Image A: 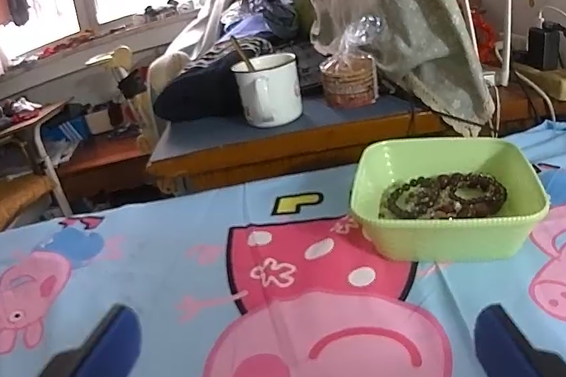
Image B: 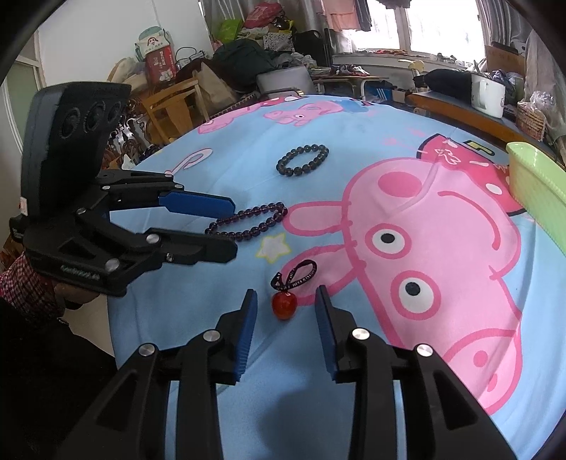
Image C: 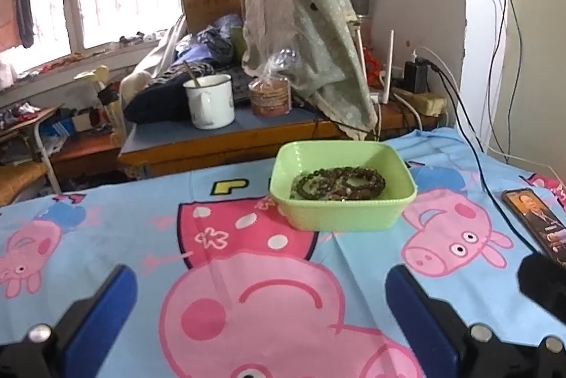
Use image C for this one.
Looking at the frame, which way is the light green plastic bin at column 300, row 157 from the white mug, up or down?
down

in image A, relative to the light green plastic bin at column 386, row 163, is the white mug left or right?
left

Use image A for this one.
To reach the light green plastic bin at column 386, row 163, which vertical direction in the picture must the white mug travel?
down

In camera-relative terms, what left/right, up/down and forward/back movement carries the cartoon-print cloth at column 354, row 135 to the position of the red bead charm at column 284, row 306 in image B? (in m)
left 0.101 m; down 0.191 m; back 0.158 m

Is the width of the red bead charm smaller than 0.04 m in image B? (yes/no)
yes

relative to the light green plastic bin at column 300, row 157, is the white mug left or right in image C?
left

